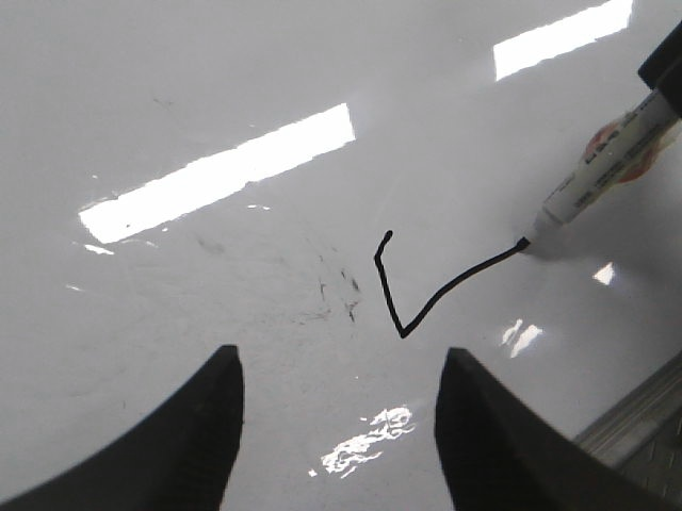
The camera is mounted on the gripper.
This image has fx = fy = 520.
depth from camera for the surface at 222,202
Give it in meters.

~0.23 m.

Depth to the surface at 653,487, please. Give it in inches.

~9 in.

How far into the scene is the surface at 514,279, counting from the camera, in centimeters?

~26 cm.

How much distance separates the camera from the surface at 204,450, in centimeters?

~9 cm.

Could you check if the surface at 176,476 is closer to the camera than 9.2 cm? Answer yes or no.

Yes.

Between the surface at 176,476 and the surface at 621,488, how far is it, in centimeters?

~6 cm.

